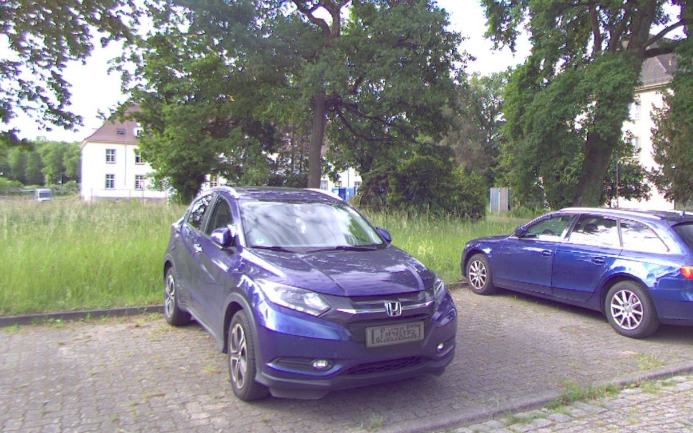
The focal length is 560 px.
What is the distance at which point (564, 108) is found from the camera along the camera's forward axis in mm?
21737

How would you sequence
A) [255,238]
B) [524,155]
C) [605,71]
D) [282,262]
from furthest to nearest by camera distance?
1. [524,155]
2. [605,71]
3. [255,238]
4. [282,262]

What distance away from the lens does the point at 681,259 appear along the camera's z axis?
19.5ft

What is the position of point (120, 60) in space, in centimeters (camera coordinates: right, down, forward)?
(-1952, -1303, 4929)

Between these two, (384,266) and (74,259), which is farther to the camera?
(74,259)

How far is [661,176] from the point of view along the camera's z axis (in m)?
40.4

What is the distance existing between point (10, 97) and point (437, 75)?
19965mm

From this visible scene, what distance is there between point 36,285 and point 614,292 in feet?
23.3

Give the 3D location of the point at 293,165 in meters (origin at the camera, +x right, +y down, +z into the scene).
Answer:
(-4.36, -4.14, 46.78)

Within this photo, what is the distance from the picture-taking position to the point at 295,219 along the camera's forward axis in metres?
5.51

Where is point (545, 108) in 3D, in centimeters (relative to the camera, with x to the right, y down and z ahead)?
(822, -428, 2269)

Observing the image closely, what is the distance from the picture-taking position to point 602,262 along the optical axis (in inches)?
264

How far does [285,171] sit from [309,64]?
28.6 meters

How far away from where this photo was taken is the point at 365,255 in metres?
4.54

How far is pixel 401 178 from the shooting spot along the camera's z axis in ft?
103

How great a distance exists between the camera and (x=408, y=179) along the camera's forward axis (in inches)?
1206

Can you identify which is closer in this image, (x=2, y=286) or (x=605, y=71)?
(x=2, y=286)

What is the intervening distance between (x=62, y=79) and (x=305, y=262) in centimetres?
2539

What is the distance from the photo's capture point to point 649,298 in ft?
20.4

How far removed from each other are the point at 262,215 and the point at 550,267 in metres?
3.94

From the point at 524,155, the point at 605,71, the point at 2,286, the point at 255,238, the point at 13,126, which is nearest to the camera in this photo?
the point at 255,238

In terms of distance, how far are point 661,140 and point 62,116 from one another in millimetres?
38329

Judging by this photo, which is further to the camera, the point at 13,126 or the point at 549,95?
the point at 13,126
